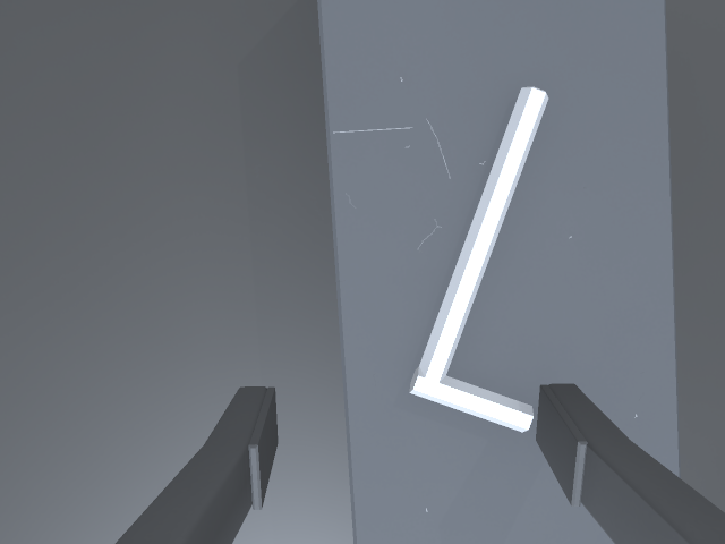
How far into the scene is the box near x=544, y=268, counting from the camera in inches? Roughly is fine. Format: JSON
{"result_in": 5}
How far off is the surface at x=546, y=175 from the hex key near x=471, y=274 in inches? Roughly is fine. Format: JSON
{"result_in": 1}
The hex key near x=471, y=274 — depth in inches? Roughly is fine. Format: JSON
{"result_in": 5}
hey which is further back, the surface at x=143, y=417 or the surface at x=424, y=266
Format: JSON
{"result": "surface at x=143, y=417"}
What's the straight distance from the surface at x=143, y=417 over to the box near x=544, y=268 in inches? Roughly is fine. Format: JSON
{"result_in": 4}
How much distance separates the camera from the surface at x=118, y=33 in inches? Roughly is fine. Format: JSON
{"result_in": 6}
